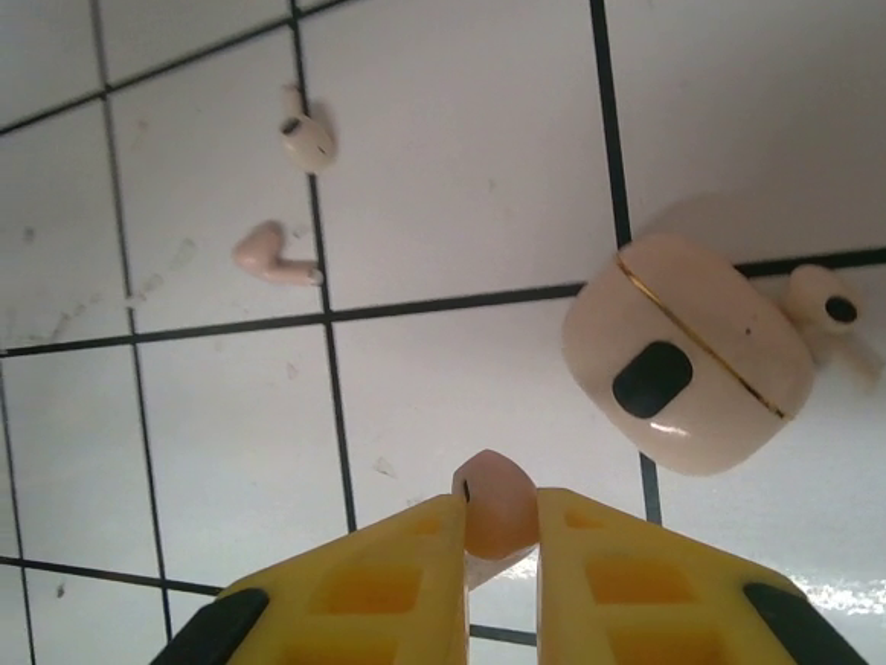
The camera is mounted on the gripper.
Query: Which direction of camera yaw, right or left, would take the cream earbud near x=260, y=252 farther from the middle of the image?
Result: Right.
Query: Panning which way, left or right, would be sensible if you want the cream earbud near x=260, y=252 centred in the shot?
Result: Left.
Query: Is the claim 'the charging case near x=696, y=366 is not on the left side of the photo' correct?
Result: Yes.
